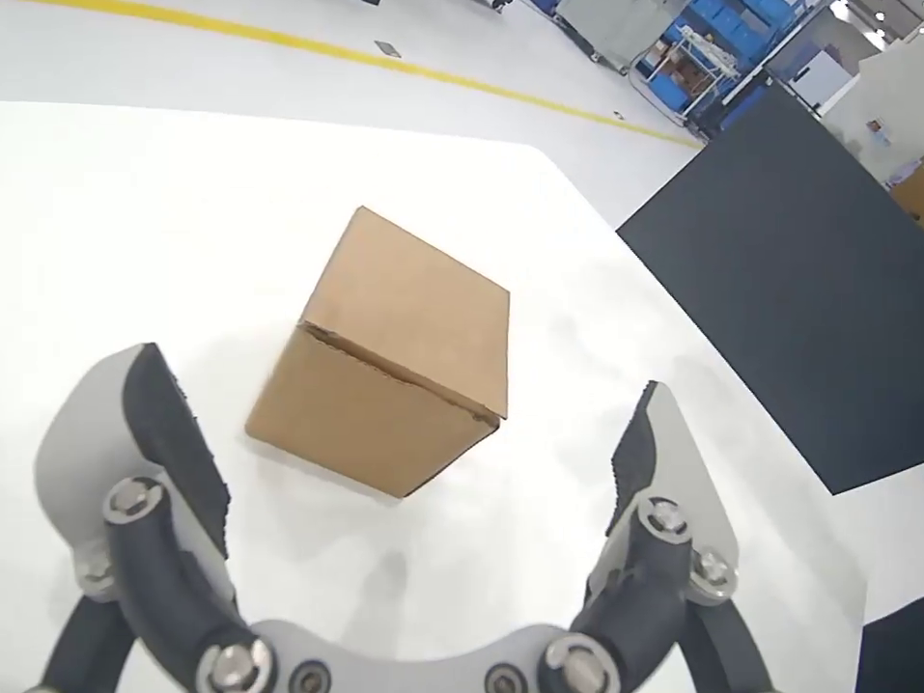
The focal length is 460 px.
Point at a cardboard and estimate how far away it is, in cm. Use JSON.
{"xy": [387, 379], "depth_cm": 16.5}
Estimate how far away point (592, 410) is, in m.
0.341
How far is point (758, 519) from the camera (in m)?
0.373
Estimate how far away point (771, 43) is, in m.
5.050
